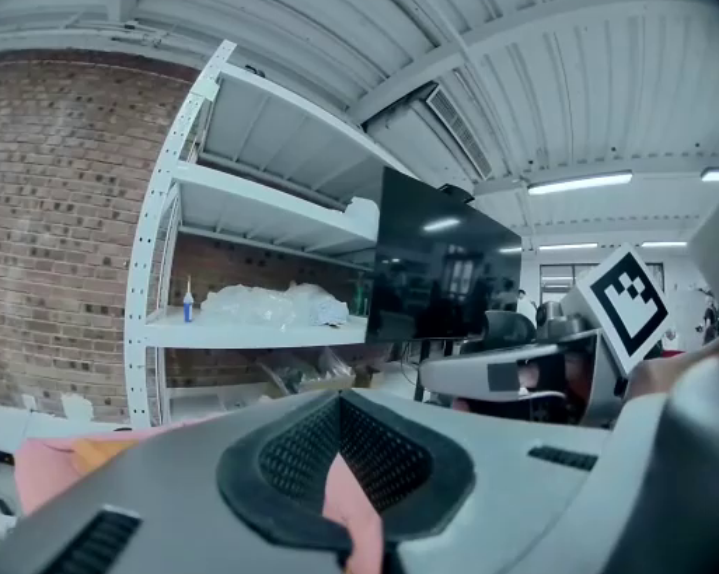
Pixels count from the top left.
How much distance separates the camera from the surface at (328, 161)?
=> That's 101 cm.
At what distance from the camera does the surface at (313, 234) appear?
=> 89 cm or so.
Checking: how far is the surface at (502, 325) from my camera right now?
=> The depth is 86 cm.
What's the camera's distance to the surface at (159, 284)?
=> 73 cm or so.
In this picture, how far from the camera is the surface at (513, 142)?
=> 176 cm from the camera.
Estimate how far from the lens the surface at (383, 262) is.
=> I'd say 81 cm.
